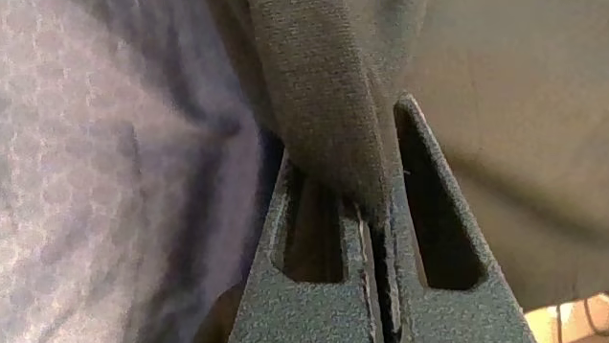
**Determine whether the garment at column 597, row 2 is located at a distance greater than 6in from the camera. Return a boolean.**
true

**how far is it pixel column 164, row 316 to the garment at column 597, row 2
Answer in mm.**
Estimated: 202mm.

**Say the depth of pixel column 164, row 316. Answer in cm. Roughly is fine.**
21cm.

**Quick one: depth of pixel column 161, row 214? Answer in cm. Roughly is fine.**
I'd estimate 19cm.

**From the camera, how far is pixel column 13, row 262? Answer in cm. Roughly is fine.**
Estimated at 17cm.

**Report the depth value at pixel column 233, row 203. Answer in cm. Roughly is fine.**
Close to 20cm.

